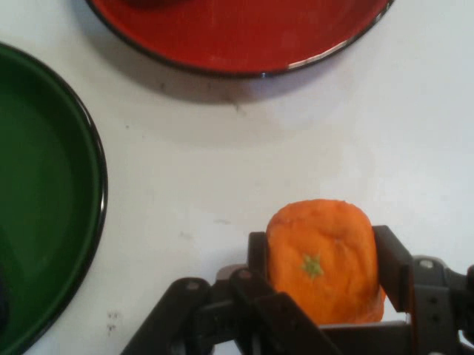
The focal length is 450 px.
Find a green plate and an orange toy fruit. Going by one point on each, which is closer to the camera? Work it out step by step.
Green plate: pixel (53, 170), depth ≈ 29.5 cm
Orange toy fruit: pixel (321, 240), depth ≈ 16.4 cm
Compare the depths: 16.4 < 29.5
Answer: orange toy fruit
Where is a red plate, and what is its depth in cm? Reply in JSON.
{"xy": [227, 37], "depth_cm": 32.1}
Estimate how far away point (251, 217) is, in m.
0.294
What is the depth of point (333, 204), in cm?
17.7
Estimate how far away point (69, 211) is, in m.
0.288
